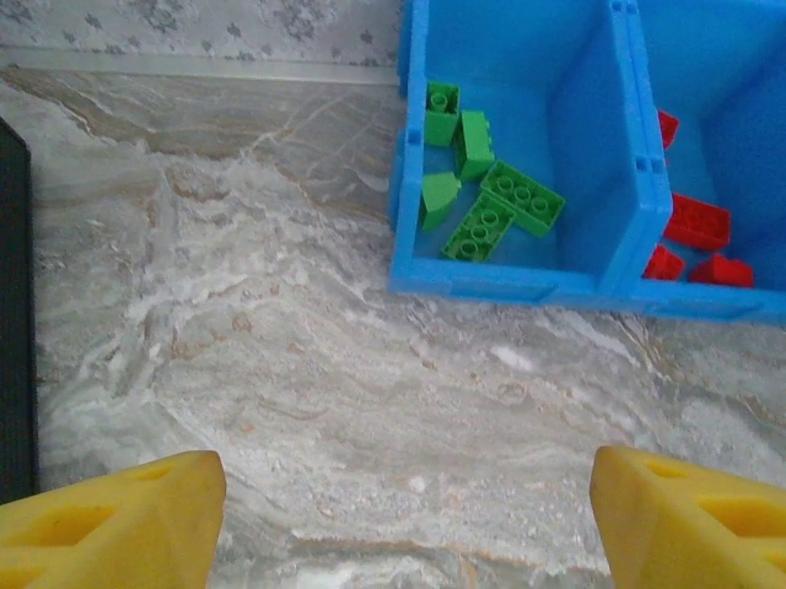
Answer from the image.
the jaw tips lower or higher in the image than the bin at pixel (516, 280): lower
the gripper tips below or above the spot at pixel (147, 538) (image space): above
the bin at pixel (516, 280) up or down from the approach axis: down
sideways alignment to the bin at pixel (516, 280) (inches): 2.9 right
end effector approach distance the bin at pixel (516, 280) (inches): 9.0
